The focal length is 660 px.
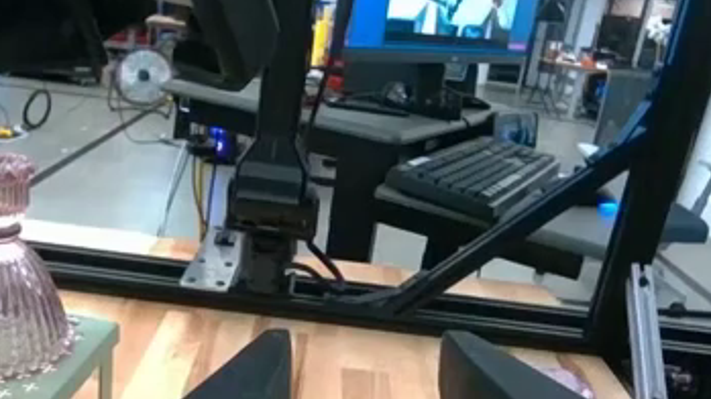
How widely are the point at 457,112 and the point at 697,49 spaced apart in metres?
0.621

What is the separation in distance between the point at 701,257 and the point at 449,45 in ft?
9.765

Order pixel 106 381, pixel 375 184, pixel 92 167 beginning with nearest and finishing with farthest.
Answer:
1. pixel 106 381
2. pixel 375 184
3. pixel 92 167

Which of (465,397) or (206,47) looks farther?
(206,47)

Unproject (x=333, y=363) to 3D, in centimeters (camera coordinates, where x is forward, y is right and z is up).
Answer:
(60.0, -2.1, -15.1)

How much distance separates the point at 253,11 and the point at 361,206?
80.5 centimetres

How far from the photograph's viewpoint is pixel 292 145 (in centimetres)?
62.1

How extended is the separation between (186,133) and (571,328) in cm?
79.3

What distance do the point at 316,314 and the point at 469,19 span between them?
2.183ft

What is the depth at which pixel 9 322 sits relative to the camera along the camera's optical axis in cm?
28.0

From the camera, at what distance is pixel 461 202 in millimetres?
901

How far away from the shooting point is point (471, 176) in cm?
98.9

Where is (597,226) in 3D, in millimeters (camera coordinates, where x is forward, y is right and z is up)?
(878, 313, -37)

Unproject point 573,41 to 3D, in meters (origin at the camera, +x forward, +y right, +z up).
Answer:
(4.465, 1.406, 1.019)

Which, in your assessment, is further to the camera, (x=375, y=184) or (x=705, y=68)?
(x=375, y=184)

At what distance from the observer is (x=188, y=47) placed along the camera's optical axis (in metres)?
0.219

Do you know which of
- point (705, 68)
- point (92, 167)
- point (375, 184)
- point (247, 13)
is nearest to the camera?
point (247, 13)

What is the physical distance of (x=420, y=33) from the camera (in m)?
1.049

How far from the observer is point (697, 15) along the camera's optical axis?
0.585 meters

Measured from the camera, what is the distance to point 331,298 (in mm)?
685

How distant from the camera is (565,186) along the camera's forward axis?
651 mm

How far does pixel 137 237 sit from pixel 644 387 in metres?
0.590

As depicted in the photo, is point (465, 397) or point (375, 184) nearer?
point (465, 397)
